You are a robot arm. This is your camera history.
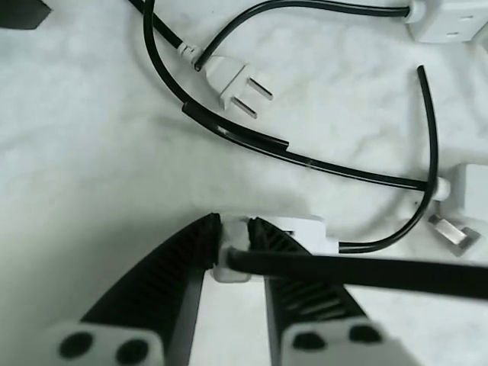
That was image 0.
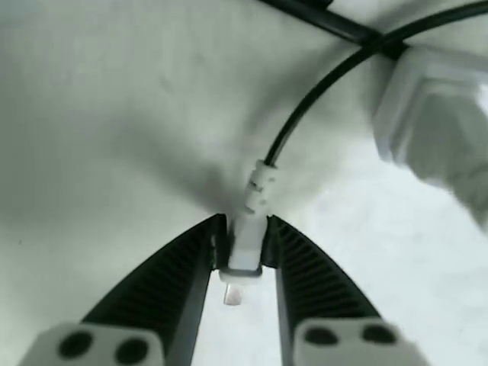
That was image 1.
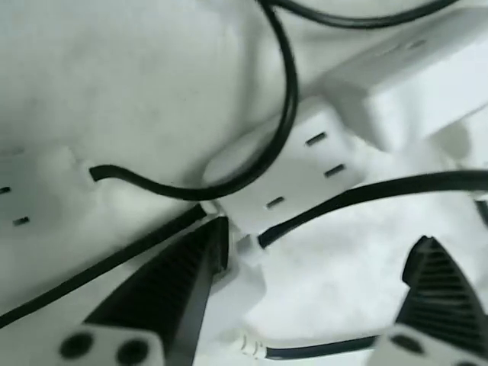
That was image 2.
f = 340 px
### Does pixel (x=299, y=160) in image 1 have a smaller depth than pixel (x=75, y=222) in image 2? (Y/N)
Y.

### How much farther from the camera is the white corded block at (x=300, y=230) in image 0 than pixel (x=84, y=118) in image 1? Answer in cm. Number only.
4.5

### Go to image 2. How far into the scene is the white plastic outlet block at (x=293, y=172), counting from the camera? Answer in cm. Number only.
11.3

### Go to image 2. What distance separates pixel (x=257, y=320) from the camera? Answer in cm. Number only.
16.1

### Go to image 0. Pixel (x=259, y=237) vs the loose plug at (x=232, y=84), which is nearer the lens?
pixel (x=259, y=237)

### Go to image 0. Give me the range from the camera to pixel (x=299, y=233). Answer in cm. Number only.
15.4

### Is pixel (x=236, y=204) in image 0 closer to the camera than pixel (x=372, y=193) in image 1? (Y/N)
N.

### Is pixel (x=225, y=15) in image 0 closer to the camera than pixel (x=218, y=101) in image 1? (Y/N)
N.

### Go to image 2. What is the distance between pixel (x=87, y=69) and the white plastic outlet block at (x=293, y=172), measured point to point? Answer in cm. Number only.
8.0

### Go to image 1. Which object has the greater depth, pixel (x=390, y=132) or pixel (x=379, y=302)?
pixel (x=379, y=302)

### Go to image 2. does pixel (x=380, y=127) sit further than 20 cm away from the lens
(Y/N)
N.

